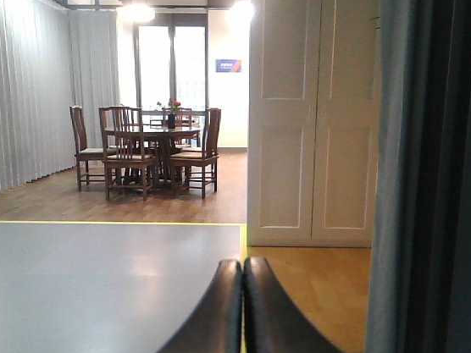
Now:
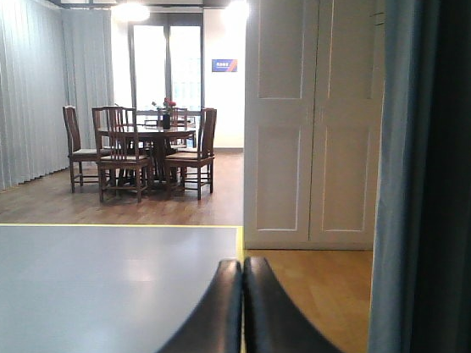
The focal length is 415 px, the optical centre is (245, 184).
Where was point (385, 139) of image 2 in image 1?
[382, 138]
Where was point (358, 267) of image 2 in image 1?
[359, 263]
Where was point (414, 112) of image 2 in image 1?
[408, 113]
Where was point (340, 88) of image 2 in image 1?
[341, 89]
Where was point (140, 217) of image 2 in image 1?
[145, 215]
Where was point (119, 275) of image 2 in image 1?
[126, 271]
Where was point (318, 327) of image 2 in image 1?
[319, 320]
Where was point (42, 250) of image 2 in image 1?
[51, 246]
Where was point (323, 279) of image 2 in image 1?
[324, 275]
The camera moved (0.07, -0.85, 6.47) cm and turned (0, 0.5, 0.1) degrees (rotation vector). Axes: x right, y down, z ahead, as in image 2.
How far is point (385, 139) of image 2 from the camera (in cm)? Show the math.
Match in image 1: (382, 138)
Lens distortion: small
Corrected for the turn = (382, 138) rotated by (0, -0.5, -0.1) degrees = (378, 138)
Disparity in x = 378 - 385 = -7 px, too small to triangulate
Depth by eye ≈ 109.2 cm
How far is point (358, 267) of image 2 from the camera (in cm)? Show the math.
Match in image 1: (359, 263)
Lens distortion: small
Corrected for the turn = (359, 263) rotated by (0, -0.5, -0.1) degrees = (355, 263)
Disparity in y = 263 - 267 = -4 px, too small to triangulate
Depth by eye ≈ 256.5 cm
